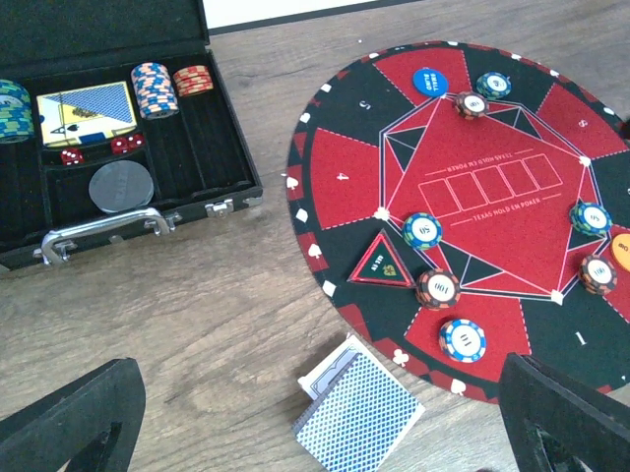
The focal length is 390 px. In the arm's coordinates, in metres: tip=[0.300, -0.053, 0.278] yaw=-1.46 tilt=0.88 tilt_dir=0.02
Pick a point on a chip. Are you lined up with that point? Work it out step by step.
Chip: pixel (463, 338)
Going straight down, the gripper lands at: (287, 409)
Offset right in the image ~ 0.164 m
Offset up in the image ~ 0.061 m
Image right, in the arm's axes = (cos(yaw), sin(yaw)) = (cos(-1.46), sin(-1.46)) = (0.111, -0.994)
Image up, in the arm's axes = (-sin(yaw), cos(yaw)) = (0.994, 0.111)
Move = offset right * image right + offset up * image up = 0.164 * (0.111, -0.994) + 0.061 * (0.994, 0.111) = (0.079, -0.156) m
Goal = tip + move = (0.300, -0.053) + (0.079, -0.156) = (0.379, -0.209) m
Distance to move = sqrt(0.079**2 + (-0.156)**2) = 0.175 m
Lined up (within 0.02 m)? 0.175 >= 0.02, so no
